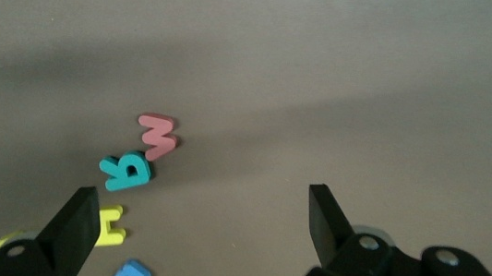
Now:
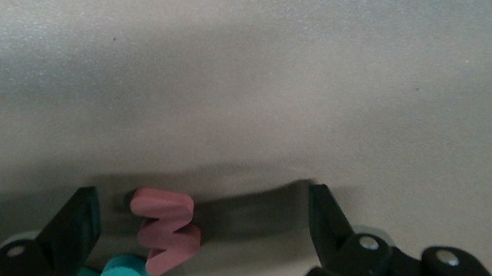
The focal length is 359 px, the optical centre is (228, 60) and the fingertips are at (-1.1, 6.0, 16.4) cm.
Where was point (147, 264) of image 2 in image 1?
[146, 153]
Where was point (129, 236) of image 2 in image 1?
[136, 139]
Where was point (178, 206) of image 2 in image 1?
[164, 123]
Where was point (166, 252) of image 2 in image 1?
[157, 147]
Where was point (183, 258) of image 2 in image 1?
[166, 150]
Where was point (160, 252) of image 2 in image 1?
[153, 147]
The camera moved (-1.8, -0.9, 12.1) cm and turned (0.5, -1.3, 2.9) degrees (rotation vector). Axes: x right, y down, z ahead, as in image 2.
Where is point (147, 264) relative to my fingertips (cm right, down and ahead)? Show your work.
Match in image 1: (146, 153)
Lens distortion: small
Corrected for the turn = (146, 153) rotated by (-0.5, 1.3, -2.9) degrees = (159, 160)
Parallax in y = 160 - 264 = -104 px
Pixels from centre = 160 - 60 = 100 px
Depth = (focal length * move down - pixels from centre * move ahead) / parallax = (359 * (-0.9) - 100 * 12.1) / (-104) = (-323.1 - 1210) / (-104) = -1533.1 / (-104) = 14.7 cm
Right of the camera: about -3.4 cm
Down from the camera: about 8.5 cm
From the fingertips = (right, down, depth) - fingertips = (-3.4, 8.5, 14.7) - (-1.1, 6.0, 16.4) = (-2.3, 2.5, -1.7) cm
Between the fingers? no
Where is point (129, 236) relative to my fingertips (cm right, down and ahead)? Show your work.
Match in image 1: (136, 139)
Lens distortion: small
Corrected for the turn = (136, 139) rotated by (-0.5, 1.3, -2.9) degrees = (149, 146)
Parallax in y = 146 - 236 = -90 px
Pixels from centre = 146 - 60 = 86 px
Depth = (focal length * move down - pixels from centre * move ahead) / parallax = (359 * (-0.9) - 86 * 12.1) / (-90) = (-323.1 - 1040.6) / (-90) = -1363.7 / (-90) = 15.2 cm
Right of the camera = (x - centre x) * depth / focal length = (129 - 228) * 15.2 / 359 = -4.2 cm
Down from the camera = (y - centre y) * depth / focal length = (236 - 60) * 15.2 / 359 = 7.5 cm
From the fingertips = (right, down, depth) - fingertips = (-4.2, 7.5, 15.2) - (-1.1, 6.0, 16.4) = (-3.1, 1.5, -1.2) cm
Between the fingers? maybe
